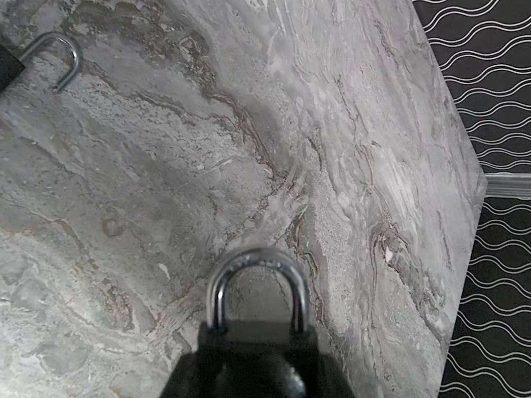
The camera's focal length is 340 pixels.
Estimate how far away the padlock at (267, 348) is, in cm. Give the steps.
True span ≈ 3.0 cm
Endpoints: (198, 348), (317, 348)
Span in pixels = 317 − 198 = 119 px
Distance from the camera = focal length × true span ÷ span in pixels = 340 × 3.0 ÷ 119 = 8.6 cm
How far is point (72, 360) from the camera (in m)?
0.21
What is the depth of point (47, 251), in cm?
20.3
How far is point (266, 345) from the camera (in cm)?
8.2
